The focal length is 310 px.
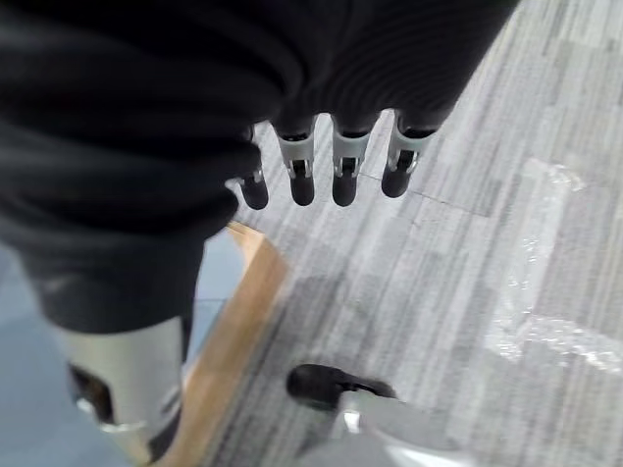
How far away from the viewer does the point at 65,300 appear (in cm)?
5.9

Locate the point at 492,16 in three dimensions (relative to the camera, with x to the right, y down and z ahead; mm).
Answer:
(39, -46, 70)

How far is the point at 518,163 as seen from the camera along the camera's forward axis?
2.039 feet

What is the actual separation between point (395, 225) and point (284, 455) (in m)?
0.445

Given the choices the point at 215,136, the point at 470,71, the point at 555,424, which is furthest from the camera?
the point at 555,424

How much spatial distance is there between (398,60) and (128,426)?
12.2 centimetres

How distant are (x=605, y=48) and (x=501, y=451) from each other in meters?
0.842

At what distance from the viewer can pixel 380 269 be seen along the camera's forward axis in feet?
1.894

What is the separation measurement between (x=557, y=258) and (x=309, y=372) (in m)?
0.479

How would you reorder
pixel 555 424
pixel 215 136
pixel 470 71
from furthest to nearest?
1. pixel 555 424
2. pixel 470 71
3. pixel 215 136

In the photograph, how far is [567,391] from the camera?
50.0 centimetres

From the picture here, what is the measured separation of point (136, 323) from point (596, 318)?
0.702 m

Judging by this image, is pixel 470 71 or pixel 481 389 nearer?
pixel 470 71

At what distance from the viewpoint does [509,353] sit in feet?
1.715

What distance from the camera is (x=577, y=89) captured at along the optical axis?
0.663 meters

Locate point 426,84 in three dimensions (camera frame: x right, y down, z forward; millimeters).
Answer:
(30, -39, 86)

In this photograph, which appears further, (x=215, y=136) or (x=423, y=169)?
(x=423, y=169)

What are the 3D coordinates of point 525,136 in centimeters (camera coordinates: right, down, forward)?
(41.8, -18.8, 63.8)

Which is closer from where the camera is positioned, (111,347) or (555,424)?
(111,347)

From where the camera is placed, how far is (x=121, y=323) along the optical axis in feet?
0.215

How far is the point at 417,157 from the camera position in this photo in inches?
6.15

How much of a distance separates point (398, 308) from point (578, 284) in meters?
0.306

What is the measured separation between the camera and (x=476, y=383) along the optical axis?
51.3 cm
